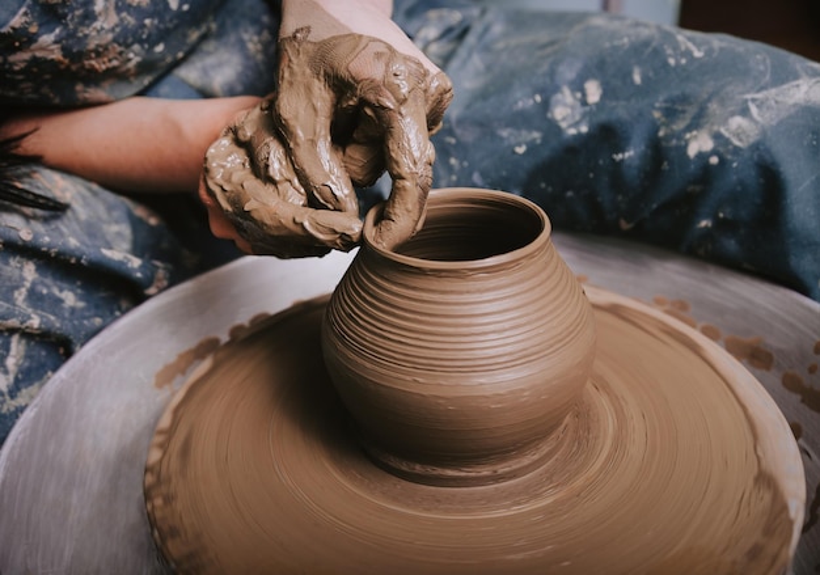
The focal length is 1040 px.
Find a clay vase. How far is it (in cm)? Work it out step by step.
Location: (461, 341)
Edge pixels: (432, 482), (490, 191)
Apparent size = sqrt((490 - 432)^2 + (482 - 191)^2) = 297 px
Actual size ≈ 15.5 cm
Distance from the camera = focal length * actual size / apparent size = 1040 * 15.5 / 297 = 54.3 cm
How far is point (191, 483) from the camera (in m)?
0.572
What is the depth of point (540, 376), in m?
0.538
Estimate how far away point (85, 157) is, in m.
0.761
